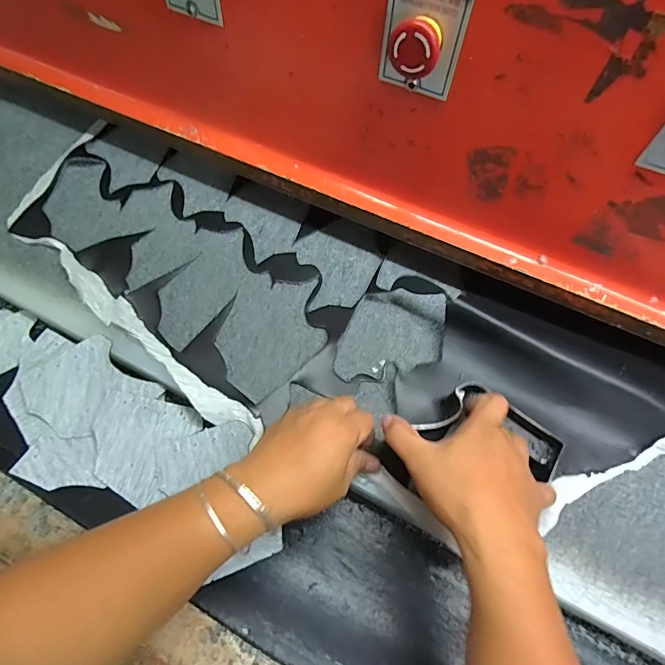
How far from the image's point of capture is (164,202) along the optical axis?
0.54m

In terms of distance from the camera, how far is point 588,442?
42.0cm

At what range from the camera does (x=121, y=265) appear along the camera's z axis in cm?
48.9

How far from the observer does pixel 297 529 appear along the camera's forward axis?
0.41 m

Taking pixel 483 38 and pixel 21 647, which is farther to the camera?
pixel 483 38

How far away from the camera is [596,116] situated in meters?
0.32

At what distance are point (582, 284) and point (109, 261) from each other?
19.69 inches

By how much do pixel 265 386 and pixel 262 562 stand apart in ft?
0.52

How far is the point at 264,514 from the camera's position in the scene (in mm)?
308

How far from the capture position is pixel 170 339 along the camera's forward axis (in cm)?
45.4

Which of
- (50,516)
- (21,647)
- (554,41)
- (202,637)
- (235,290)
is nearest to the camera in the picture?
(21,647)

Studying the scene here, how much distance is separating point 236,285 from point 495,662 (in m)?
0.40

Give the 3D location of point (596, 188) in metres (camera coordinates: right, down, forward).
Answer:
(0.215, -0.117, 0.356)

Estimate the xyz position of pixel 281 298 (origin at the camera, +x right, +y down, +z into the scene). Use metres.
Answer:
(-0.057, -0.038, 0.486)

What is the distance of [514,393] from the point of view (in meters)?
0.44

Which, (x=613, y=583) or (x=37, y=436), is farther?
(x=37, y=436)

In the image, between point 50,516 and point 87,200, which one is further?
point 87,200

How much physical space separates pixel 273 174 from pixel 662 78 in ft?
1.13

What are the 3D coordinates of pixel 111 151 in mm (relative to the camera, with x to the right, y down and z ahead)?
(-289, -237, 570)

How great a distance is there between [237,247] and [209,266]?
0.138 ft

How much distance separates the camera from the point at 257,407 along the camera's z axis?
1.390 ft

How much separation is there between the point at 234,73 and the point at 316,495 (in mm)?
402

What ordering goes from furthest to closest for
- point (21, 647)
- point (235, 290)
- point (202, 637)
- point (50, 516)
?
point (235, 290), point (50, 516), point (202, 637), point (21, 647)
